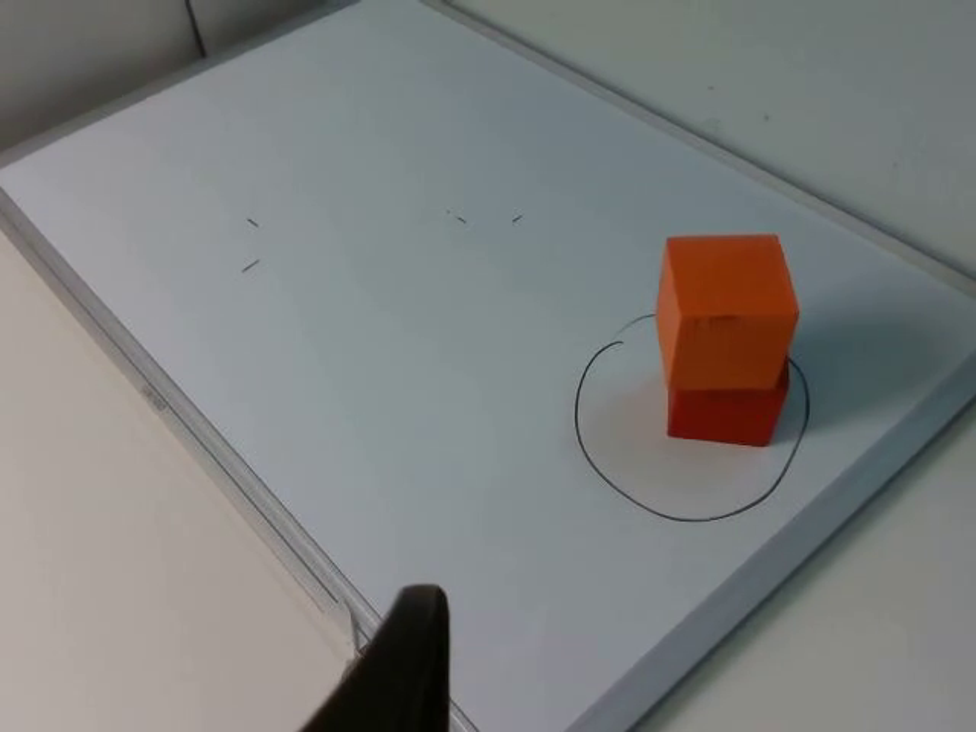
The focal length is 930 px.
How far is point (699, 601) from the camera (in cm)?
41.7
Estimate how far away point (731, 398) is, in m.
0.443
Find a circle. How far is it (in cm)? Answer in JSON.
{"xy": [696, 481], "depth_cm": 45.9}
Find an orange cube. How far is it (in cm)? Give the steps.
Location: (726, 298)
Edge pixels: (728, 235), (728, 388)
Size in pixels = 388 - 235 = 153 px
Physical size ≈ 6.9 cm
Depth = focal length * physical size / size in pixels = 930 * 6.9 / 153 = 41.9 cm
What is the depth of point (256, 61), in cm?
74.5
